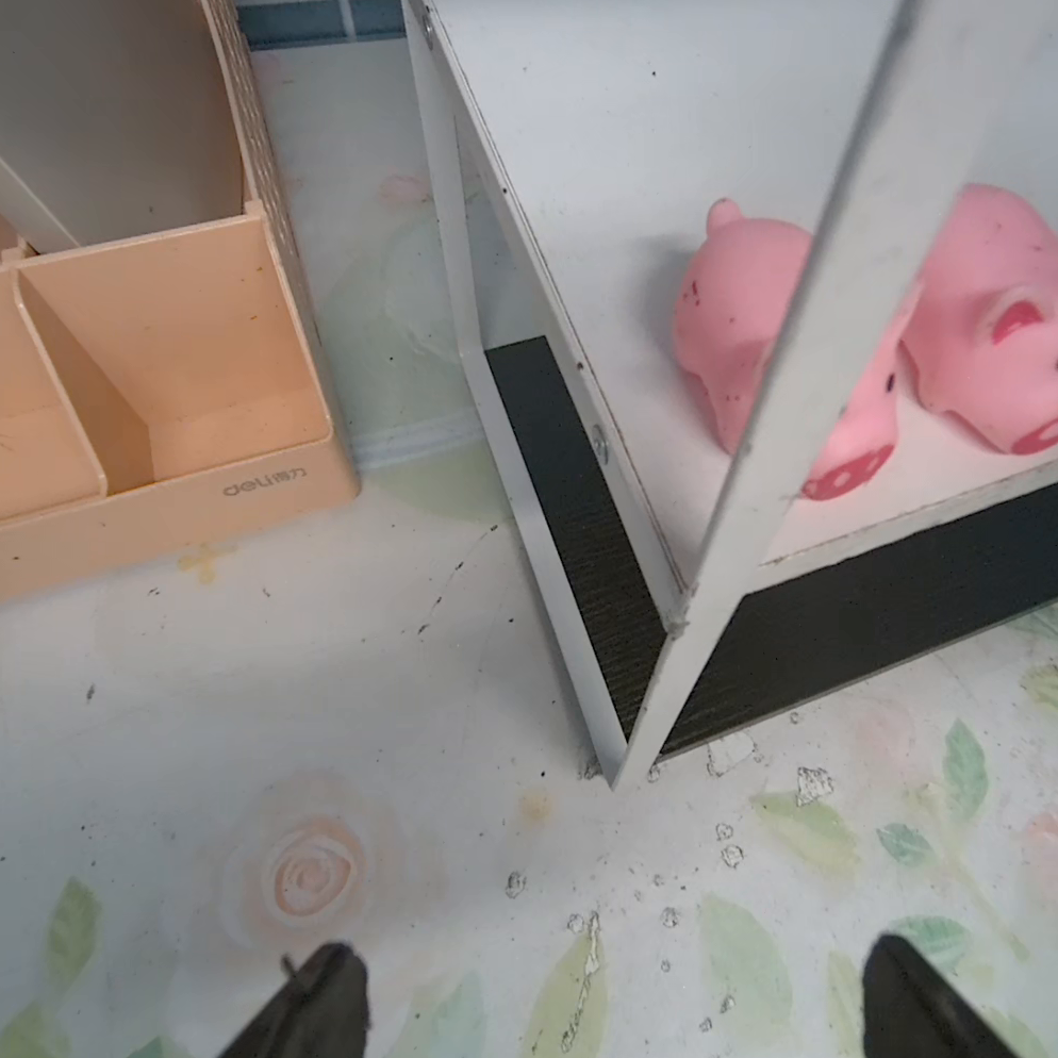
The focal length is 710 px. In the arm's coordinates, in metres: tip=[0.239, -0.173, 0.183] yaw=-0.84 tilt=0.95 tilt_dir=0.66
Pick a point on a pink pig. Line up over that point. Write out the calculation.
Pink pig: pixel (1007, 342)
Going straight down, the gripper lands at: (563, 943)
Gap right in the image ~ 0.063 m
Gap up in the image ~ 0.083 m
Image right, in the arm's axes = (cos(yaw), sin(yaw)) = (cos(-0.84), sin(-0.84)) = (0.667, -0.745)
Image up, in the arm's axes = (-sin(yaw), cos(yaw)) = (0.745, 0.667)
Move = gap right * image right + gap up * image up = 0.063 * (0.667, -0.745) + 0.083 * (0.745, 0.667) = (0.104, 0.008) m
Target = tip + move = (0.239, -0.173) + (0.104, 0.008) = (0.343, -0.165) m
Length of the move = sqrt(0.104**2 + 0.008**2) = 0.104 m
Lined up to begin with (within 0.02 m)? 0.104 >= 0.02, so no
